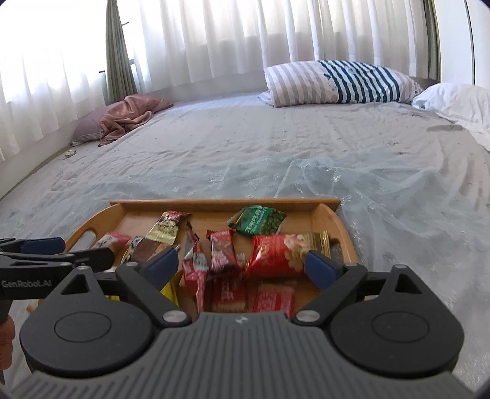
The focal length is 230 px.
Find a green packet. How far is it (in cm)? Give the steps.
Pixel: (260, 219)
Edge pixels: (227, 222), (284, 218)
Apparent size = √((284 - 227)² + (222 - 218)²) = 57 px
Actual size ≈ 7.2 cm
Depth = focal length × actual size / apparent size = 230 × 7.2 / 57 = 29.1 cm
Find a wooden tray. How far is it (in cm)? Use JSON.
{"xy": [333, 221], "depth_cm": 24.0}
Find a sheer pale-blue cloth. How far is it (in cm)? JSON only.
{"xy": [382, 190], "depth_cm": 27.8}
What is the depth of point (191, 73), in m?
1.401
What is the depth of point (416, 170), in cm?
36.3
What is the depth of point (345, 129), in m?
0.614
